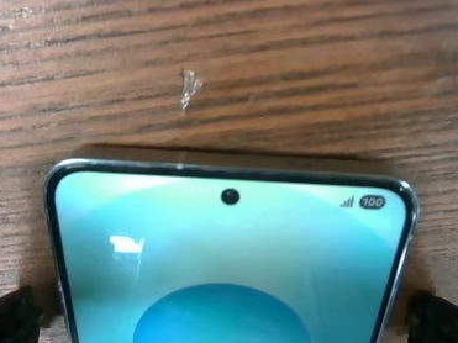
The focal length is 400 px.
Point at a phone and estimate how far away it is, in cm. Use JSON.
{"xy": [229, 252], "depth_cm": 8.1}
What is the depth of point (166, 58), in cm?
7.1
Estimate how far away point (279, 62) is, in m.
0.072
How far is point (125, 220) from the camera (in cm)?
7.9
